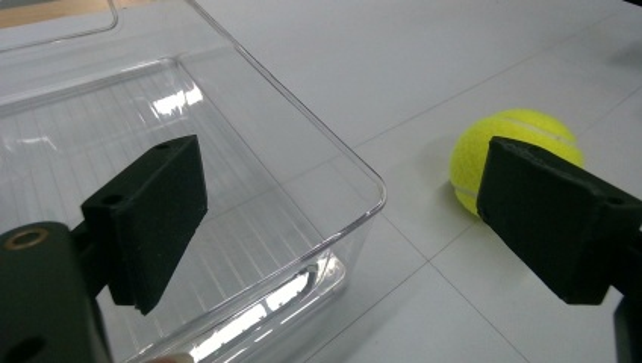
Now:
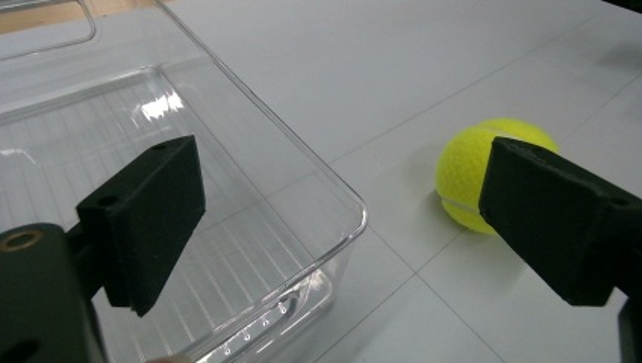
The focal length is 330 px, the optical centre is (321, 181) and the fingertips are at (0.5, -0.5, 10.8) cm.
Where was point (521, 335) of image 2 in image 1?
[533, 324]
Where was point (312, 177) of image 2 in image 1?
[331, 163]
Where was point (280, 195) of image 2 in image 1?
[297, 182]
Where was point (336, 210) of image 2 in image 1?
[354, 193]
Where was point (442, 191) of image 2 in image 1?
[456, 180]
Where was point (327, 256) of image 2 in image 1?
[342, 232]
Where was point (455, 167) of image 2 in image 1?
[470, 156]
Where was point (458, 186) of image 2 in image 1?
[472, 175]
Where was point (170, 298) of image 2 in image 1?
[187, 279]
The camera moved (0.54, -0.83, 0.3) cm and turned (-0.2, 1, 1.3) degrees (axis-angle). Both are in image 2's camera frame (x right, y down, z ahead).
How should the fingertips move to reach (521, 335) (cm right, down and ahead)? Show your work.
In image 1: (533, 324)
Lens distortion: small
Without the rotation = (533, 324) rotated by (0.2, -1, -1.3) degrees = (528, 316)
Parallax in y = 316 - 335 = -19 px
Pixels from centre = 316 - 181 = 135 px
Depth = (focal length * move down - pixels from centre * move ahead) / parallax = (330 * (-0.83) - 135 * 0.3) / (-19) = (-273.9 - 40.5) / (-19) = -314.4 / (-19) = 16.5 cm
Right of the camera: about 10.2 cm
Down from the camera: about 7.8 cm
From the fingertips = (right, down, depth) - fingertips = (10.2, 7.8, 16.5) - (0.5, -0.5, 10.8) = (9.7, 8.3, 5.7) cm
Between the fingers? no
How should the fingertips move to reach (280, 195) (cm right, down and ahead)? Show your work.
In image 1: (297, 182)
Lens distortion: small, but there's too little parallax to triangulate reliably
Depth by eye: about 20.7 cm
Right of the camera = (x - centre x) * depth / focal length = (280 - 321) * 20.7 / 330 = -2.6 cm
Down from the camera = (y - centre y) * depth / focal length = (195 - 181) * 20.7 / 330 = 0.9 cm
From the fingertips = (right, down, depth) - fingertips = (-2.6, 0.9, 20.7) - (0.5, -0.5, 10.8) = (-3.1, 1.4, 9.9) cm
Between the fingers? no
